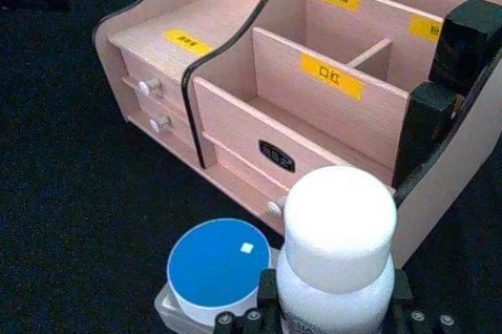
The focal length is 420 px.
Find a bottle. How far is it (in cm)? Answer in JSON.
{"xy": [335, 277], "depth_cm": 12.1}
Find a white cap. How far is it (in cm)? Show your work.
Location: (340, 212)
Endpoints: (340, 166), (340, 292)
Apparent size = 292 - 166 = 126 px
Real size ≈ 3.8 cm
Depth = focal length · real size / apparent size = 420 · 3.8 / 126 = 12.7 cm
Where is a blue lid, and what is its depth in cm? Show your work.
Location: (216, 262)
Endpoints: (191, 303), (245, 222)
Apparent size = √((245 - 191)² + (303 - 222)²) = 97 px
Real size ≈ 5.2 cm
Depth = focal length · real size / apparent size = 420 · 5.2 / 97 = 22.5 cm
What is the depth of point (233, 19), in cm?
35.4
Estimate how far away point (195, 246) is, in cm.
22.4
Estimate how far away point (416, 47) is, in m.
0.285
